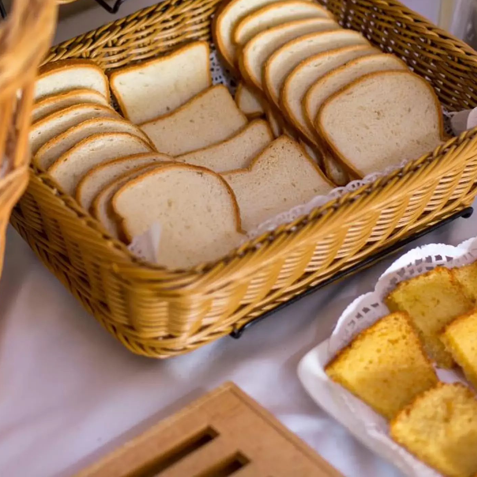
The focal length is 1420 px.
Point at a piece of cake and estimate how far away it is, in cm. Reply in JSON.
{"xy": [385, 365], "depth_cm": 104.3}
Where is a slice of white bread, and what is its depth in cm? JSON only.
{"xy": [181, 213], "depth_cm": 112.1}
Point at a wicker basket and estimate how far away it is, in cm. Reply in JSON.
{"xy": [289, 246], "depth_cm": 102.0}
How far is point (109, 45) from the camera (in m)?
1.287
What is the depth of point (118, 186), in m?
1.129
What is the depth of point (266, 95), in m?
1.286
